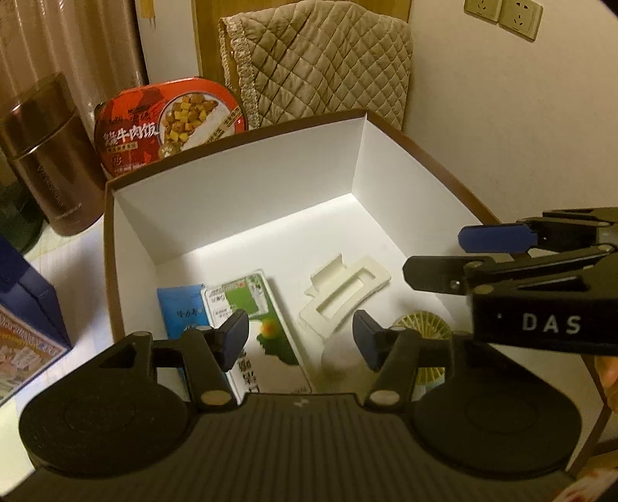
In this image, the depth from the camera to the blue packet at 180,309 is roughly 23 cm.
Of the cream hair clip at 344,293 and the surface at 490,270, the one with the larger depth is the cream hair clip at 344,293.
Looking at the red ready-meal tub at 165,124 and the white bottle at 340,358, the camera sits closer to the white bottle.
